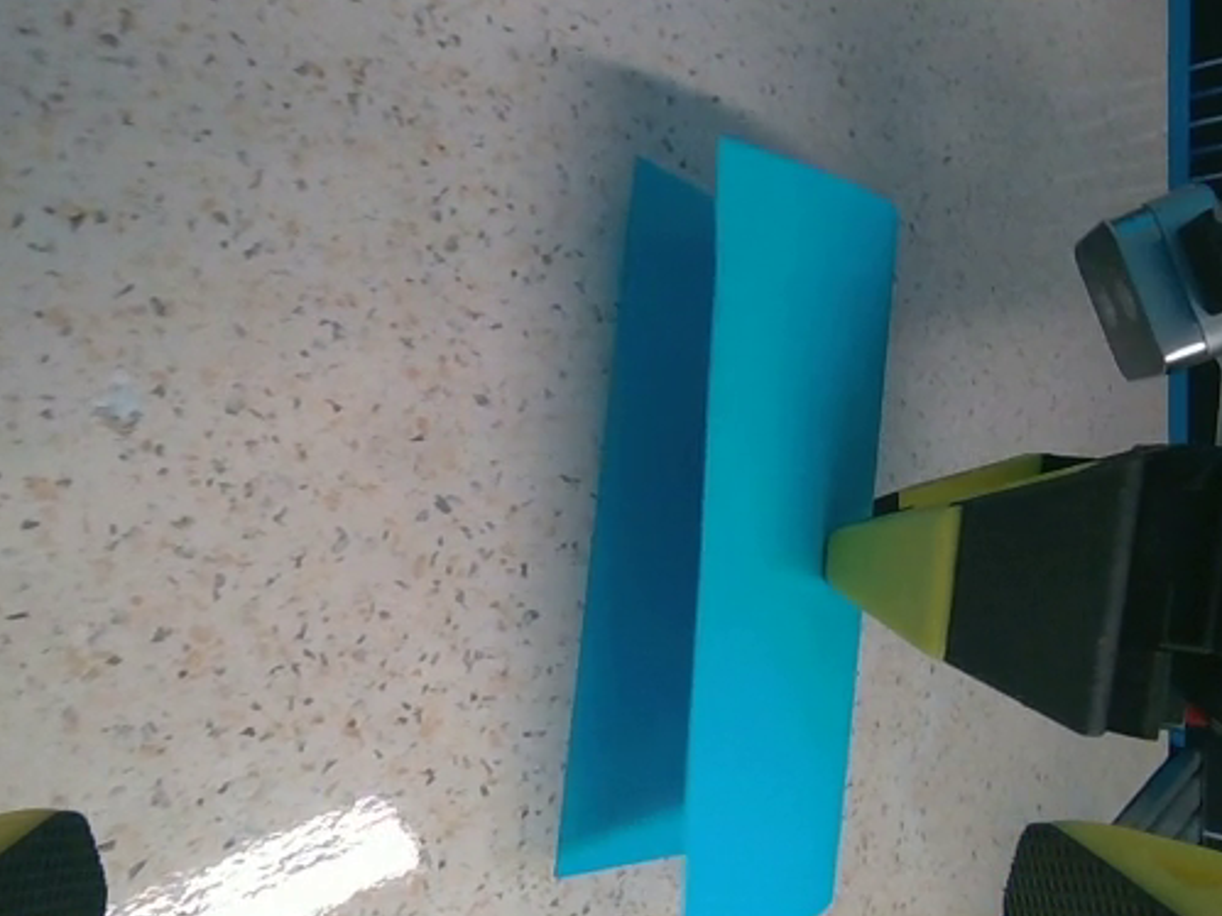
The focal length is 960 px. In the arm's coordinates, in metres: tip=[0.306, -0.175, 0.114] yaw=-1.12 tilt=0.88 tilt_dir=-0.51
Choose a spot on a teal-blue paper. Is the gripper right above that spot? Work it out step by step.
Teal-blue paper: at (721, 647)
Going straight down, the gripper lands at: (137, 694)
Gap right in the picture: about 0.119 m
Gap up in the picture: about 0.000 m
Picture right, in the arm's axes = (cos(yaw), sin(yaw)) = (cos(-1.12), sin(-1.12)) = (0.436, -0.900)
Picture up, in the arm's axes = (-sin(yaw), cos(yaw)) = (0.900, 0.436)
Move = gap right * picture right + gap up * picture up = 0.119 * (0.436, -0.900) + 0.000 * (0.900, 0.436) = (0.052, -0.107) m
Goal = tip + move = (0.306, -0.175) + (0.052, -0.107) = (0.358, -0.282) m
Distance to move = sqrt(0.052^2 + (-0.107)^2) = 0.119 m
Lined up (within 0.02 m)? 0.119 >= 0.02, so no
